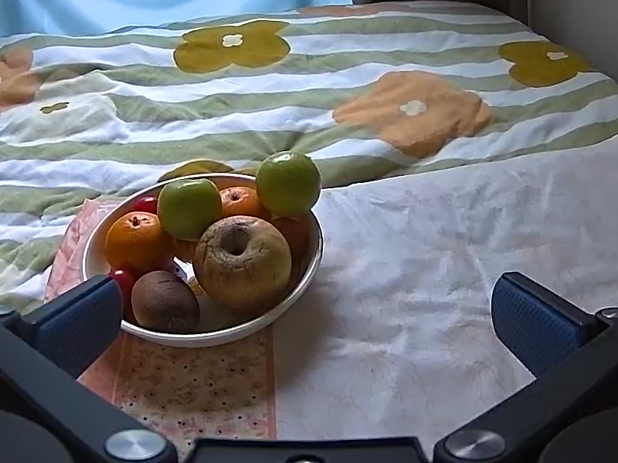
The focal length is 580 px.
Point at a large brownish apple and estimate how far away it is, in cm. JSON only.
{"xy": [242, 261], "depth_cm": 40.2}
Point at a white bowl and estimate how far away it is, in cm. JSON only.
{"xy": [299, 292], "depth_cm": 41.0}
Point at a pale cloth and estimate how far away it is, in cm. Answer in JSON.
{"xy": [473, 261], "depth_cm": 47.5}
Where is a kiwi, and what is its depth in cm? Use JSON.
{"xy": [164, 300], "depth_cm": 39.4}
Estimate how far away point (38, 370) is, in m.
0.078
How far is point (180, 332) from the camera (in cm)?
39.1
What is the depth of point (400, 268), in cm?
47.3
